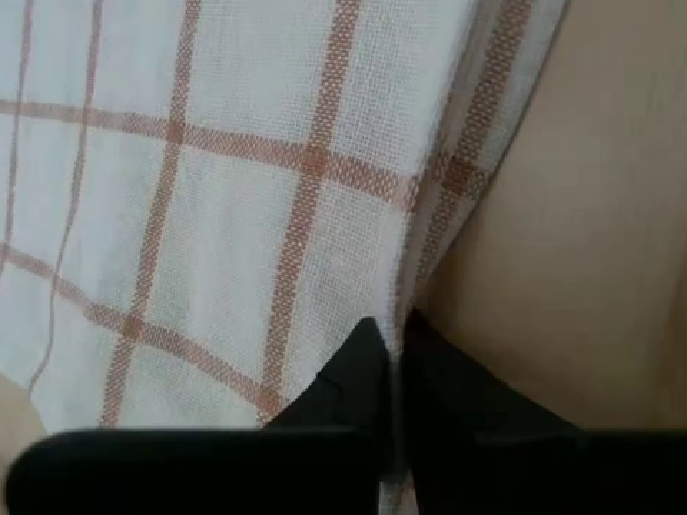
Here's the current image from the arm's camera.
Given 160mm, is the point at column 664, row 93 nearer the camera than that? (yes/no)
yes

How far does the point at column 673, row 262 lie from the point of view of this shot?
73mm or so.

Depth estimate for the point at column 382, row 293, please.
Somewhere near 100mm.

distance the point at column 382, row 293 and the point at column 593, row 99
Looks like 54mm.

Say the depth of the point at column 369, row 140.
Around 101mm.

